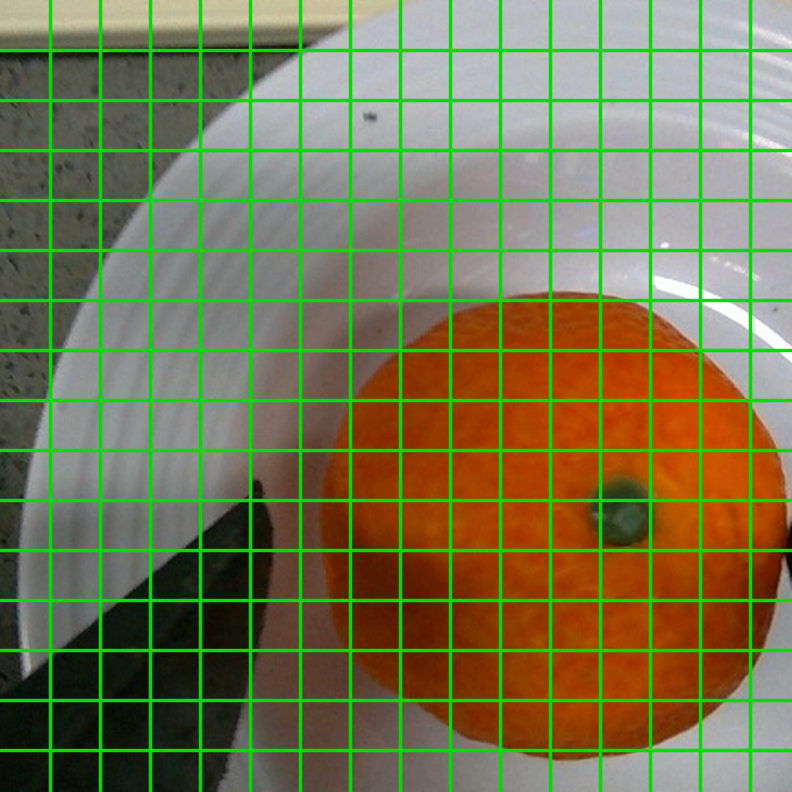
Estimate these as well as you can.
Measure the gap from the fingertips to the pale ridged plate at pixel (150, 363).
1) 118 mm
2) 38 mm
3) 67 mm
3

